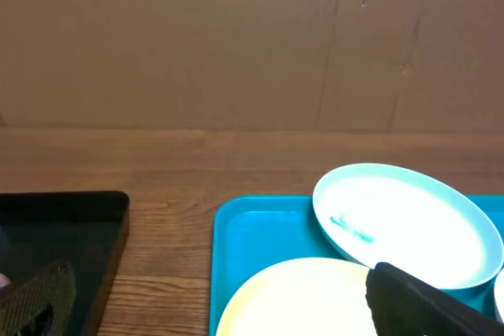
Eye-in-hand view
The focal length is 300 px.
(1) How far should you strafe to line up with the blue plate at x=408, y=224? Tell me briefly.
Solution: From here, 22 centimeters to the right.
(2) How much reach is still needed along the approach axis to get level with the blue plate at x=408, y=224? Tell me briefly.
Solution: 22 centimeters forward.
